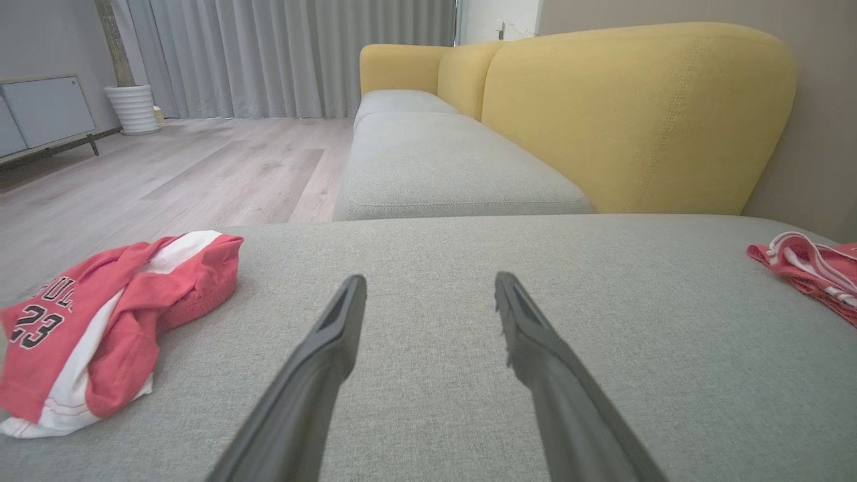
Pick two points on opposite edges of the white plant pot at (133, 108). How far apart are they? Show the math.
Physical size ≈ 28.0 cm
Endpoints: (116, 112), (153, 104)
Size in pixels = √((153 - 116)² + (112 - 104)²) = 38 px
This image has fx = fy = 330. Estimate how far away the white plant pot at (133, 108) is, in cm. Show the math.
Distance = focal length × physical size / size in pixels = 330 × 28.0 / 38 = 243.2 cm
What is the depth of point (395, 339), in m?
0.270
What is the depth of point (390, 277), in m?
0.343
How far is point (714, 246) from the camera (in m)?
0.426
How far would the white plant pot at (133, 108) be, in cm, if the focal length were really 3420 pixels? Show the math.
Distance = focal length × physical size / size in pixels = 3420 × 28.0 / 38 = 2520.0 cm
